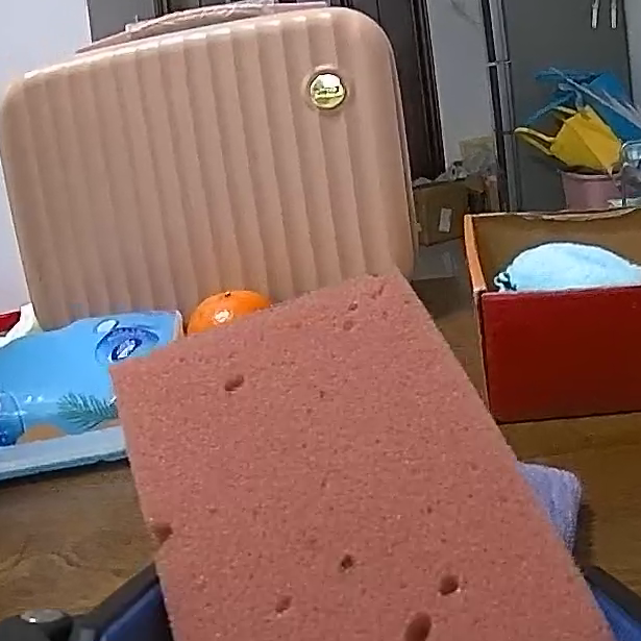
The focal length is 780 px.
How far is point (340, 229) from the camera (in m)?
0.542
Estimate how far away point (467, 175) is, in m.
4.415
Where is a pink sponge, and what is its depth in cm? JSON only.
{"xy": [351, 523], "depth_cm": 13.2}
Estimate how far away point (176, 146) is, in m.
0.519
